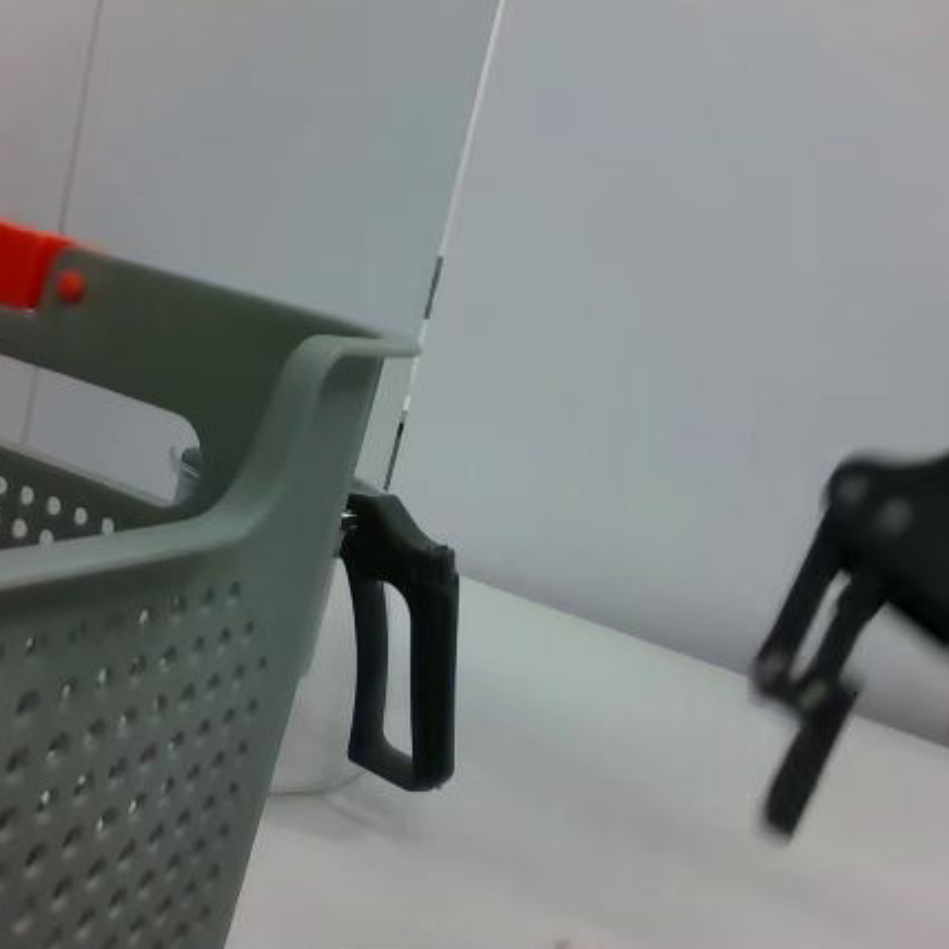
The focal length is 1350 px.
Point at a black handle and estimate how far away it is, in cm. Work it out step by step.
Position in the image: (384, 546)
Edge pixels: (396, 498), (408, 790)
Span in pixels = √((408 - 396)² + (790 - 498)²) = 292 px
True span ≈ 10.7 cm
Depth = focal length · true span / span in pixels = 1350 · 10.7 / 292 = 49.5 cm
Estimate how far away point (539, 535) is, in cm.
88.0
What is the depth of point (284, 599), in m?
0.294
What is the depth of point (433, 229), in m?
0.844
